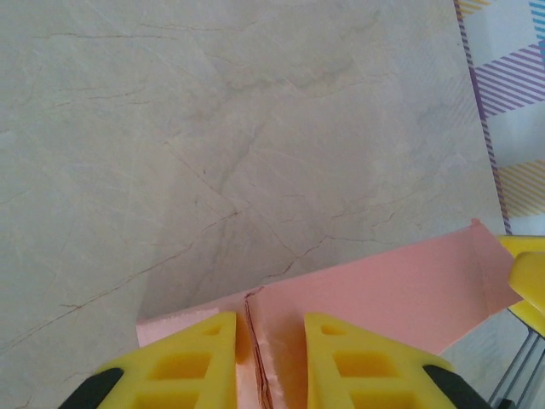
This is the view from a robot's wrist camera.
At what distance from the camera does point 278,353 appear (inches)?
Approximately 3.5 inches.
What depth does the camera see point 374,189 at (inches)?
Approximately 11.9 inches.
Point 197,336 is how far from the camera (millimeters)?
Approximately 77 millimeters.
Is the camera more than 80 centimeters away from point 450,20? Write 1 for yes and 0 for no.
0
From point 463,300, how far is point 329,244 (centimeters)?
Approximately 11.5 centimeters.
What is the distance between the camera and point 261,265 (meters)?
Approximately 0.213 meters.
